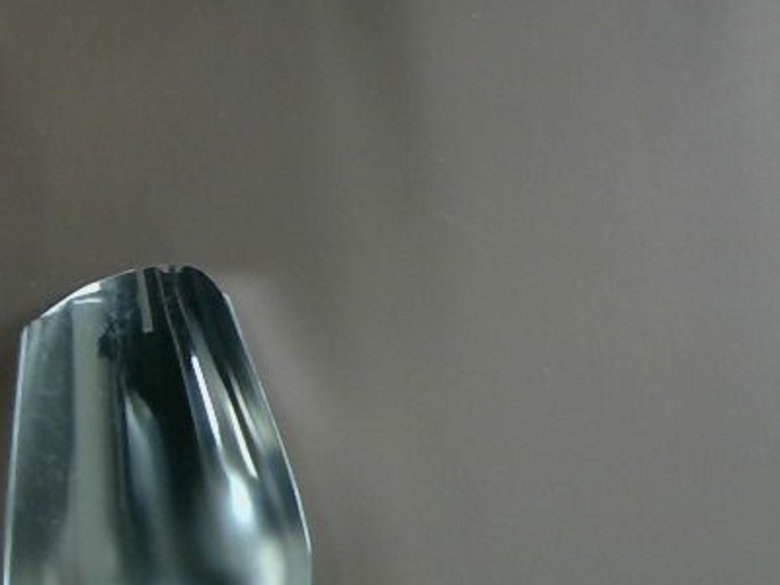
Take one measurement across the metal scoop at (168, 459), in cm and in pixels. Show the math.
True span ~ 8.8 cm
Opposite edges: (10, 459), (287, 459)
Apparent span = 287 - 10 = 277 px
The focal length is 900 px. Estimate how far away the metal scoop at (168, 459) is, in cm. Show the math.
Distance from the camera = focal length * true span / apparent span = 900 * 8.8 / 277 = 28.6 cm
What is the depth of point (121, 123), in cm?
31.6
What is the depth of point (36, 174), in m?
0.315
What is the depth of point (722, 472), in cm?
32.7
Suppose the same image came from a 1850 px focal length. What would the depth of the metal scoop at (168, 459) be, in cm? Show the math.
Distance from the camera = focal length * true span / apparent span = 1850 * 8.8 / 277 = 58.8 cm
